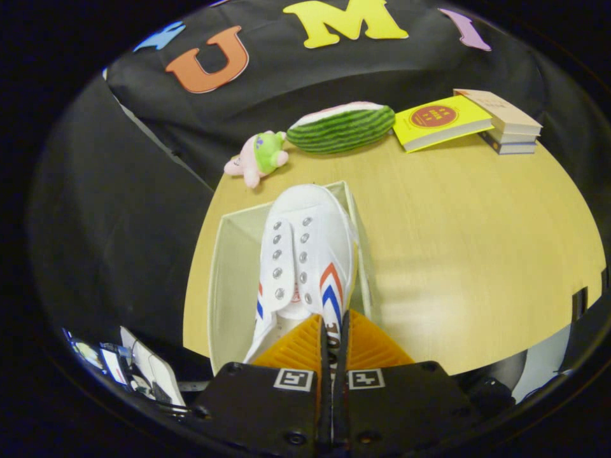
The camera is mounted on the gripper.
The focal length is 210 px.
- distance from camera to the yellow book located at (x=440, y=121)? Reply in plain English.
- From where the picture was taken, the yellow book located at (x=440, y=121) is about 38.9 centimeters away.
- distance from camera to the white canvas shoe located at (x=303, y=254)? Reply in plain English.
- From where the picture was taken, the white canvas shoe located at (x=303, y=254) is about 15.1 centimeters away.
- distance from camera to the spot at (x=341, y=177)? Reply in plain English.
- From where the picture was taken, the spot at (x=341, y=177) is about 50.5 centimeters away.
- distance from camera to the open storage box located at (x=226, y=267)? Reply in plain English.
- From where the picture was taken, the open storage box located at (x=226, y=267) is about 29.1 centimeters away.
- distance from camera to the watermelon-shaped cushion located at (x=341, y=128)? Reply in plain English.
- From where the picture was taken, the watermelon-shaped cushion located at (x=341, y=128) is about 46.0 centimeters away.
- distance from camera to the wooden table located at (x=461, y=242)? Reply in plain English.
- From where the picture was taken, the wooden table located at (x=461, y=242) is about 30.3 centimeters away.
